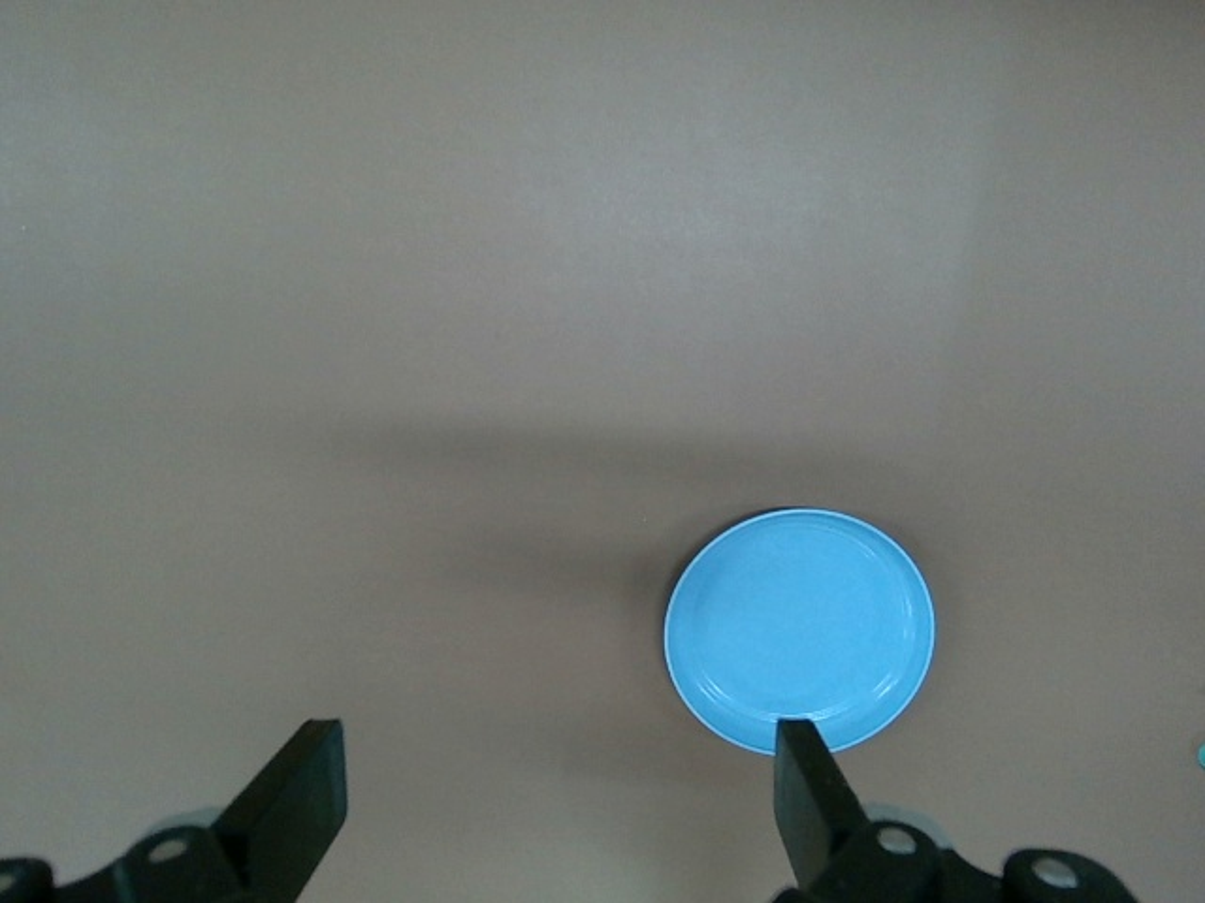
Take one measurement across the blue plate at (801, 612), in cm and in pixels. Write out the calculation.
Real span ≈ 19.7 cm
Edges: (664, 637), (933, 622)
Span in the image = √((933 − 664)² + (637 − 622)²) = 269 px
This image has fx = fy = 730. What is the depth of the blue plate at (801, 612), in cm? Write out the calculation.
Distance = focal length × real span / span in the image = 730 × 19.7 / 269 = 53.5 cm
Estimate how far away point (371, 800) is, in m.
0.61
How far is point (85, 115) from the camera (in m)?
0.51
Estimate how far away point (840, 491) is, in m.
0.54
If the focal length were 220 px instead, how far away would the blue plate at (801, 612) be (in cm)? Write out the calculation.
Distance = focal length × real span / span in the image = 220 × 19.7 / 269 = 16.1 cm
